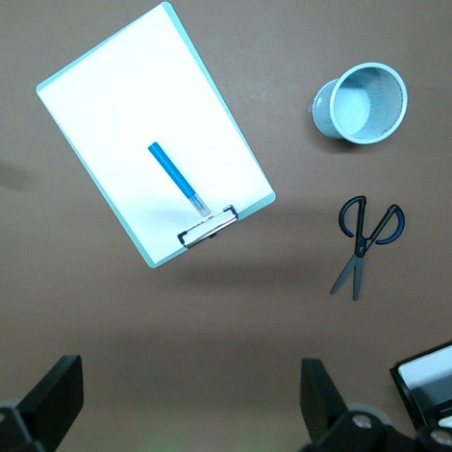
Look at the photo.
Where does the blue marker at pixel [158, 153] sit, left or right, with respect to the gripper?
Left
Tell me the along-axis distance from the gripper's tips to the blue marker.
Roughly 38.1 centimetres
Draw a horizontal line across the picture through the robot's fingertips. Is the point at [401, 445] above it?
No
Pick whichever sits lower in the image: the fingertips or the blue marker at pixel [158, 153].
The fingertips
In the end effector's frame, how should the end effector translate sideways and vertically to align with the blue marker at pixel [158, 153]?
Left by 7.3 centimetres, then up by 12.8 centimetres
